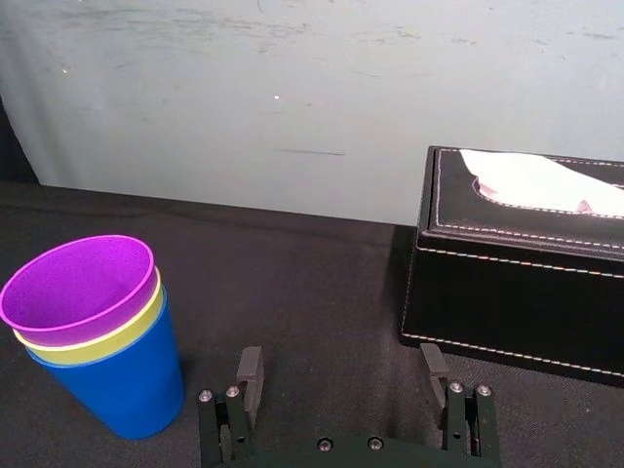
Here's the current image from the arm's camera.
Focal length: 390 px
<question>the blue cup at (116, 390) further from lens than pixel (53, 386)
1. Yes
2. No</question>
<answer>2</answer>
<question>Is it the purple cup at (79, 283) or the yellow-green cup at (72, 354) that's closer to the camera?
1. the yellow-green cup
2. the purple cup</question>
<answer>1</answer>
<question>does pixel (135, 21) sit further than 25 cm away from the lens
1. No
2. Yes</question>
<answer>2</answer>
